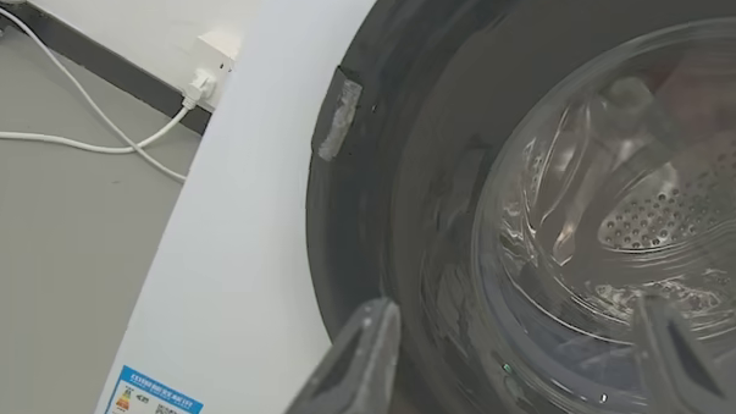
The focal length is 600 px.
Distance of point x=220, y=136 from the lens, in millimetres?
Roughly 409 mm.
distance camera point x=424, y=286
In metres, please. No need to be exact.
Roughly 0.40 m.
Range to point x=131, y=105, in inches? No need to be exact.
Roughly 45 in.
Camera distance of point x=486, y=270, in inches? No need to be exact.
Roughly 16 in.
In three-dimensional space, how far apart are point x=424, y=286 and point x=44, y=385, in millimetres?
Roughly 458 mm.
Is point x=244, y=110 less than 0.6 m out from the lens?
Yes.
